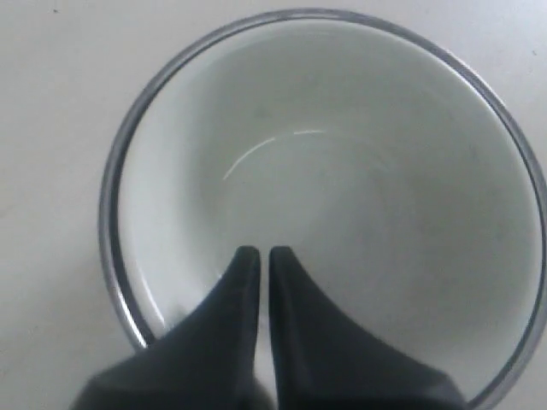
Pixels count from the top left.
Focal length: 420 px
Operator: How far is the spot at 13,16 away from the spot at 67,215? Answer in m. Leave out the unit.
Robot: 0.123
Operator: From where this photo was taken, how far away is the spot at 13,16? Answer in m. Leave out the unit.
Robot: 0.236
Operator: Straight-line distance, the spot at 165,62 to the spot at 25,92? Answer in m. Leave out the unit.
Robot: 0.073
